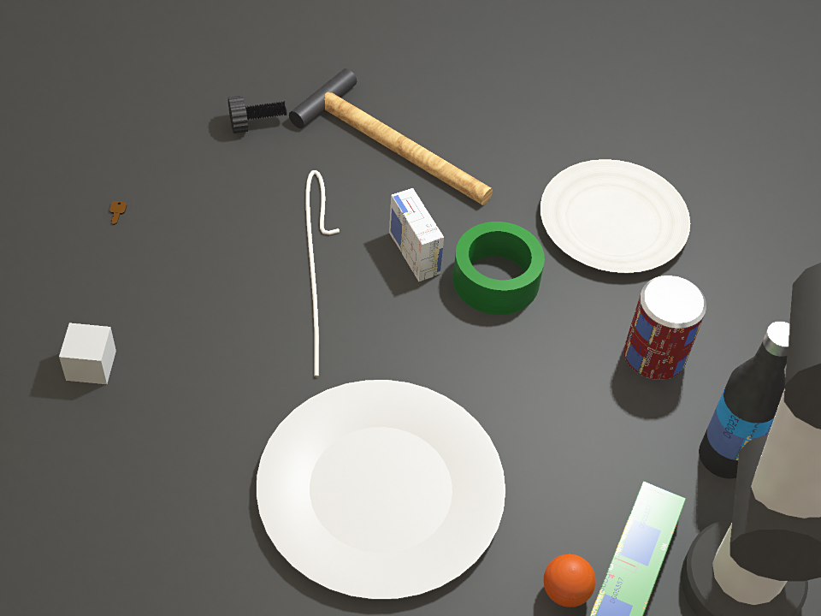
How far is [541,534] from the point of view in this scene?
1371mm

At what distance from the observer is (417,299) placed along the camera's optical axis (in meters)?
1.553

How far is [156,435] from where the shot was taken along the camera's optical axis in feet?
4.664

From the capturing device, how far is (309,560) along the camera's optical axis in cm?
132.5

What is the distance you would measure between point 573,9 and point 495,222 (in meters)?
0.483

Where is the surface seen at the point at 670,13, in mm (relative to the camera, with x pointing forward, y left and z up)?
(1899, -383, 435)

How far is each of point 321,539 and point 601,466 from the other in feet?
1.056

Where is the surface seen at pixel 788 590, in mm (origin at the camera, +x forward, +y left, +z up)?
(1307, -383, -287)

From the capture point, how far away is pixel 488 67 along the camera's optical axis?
1809mm

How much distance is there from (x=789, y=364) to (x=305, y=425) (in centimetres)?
60.2

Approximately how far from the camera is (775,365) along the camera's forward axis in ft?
4.184

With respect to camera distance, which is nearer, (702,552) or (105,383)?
(702,552)

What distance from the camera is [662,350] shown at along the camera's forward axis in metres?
1.448

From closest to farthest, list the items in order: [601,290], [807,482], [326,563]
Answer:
[807,482]
[326,563]
[601,290]

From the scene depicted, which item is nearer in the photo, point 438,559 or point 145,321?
point 438,559

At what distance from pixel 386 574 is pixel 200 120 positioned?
705mm

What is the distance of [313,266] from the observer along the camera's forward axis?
1.571 meters
